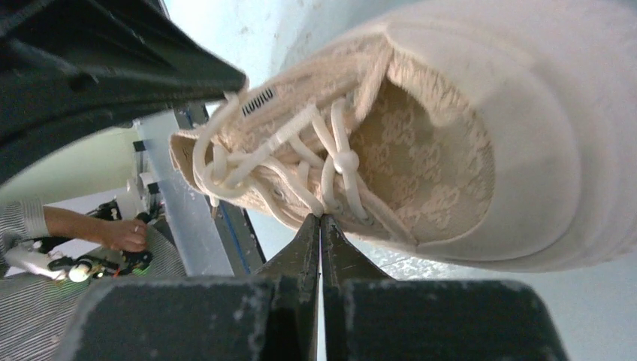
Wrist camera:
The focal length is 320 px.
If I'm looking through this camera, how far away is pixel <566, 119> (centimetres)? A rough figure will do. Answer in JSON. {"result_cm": 7}
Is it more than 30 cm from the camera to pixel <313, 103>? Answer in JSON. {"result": false}
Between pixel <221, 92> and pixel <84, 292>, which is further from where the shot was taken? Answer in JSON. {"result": "pixel <84, 292>"}
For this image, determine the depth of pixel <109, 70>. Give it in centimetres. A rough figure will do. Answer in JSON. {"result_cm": 12}
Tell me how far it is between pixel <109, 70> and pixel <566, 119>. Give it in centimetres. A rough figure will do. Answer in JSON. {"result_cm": 15}
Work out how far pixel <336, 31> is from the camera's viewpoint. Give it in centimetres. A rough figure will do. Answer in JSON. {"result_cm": 19}
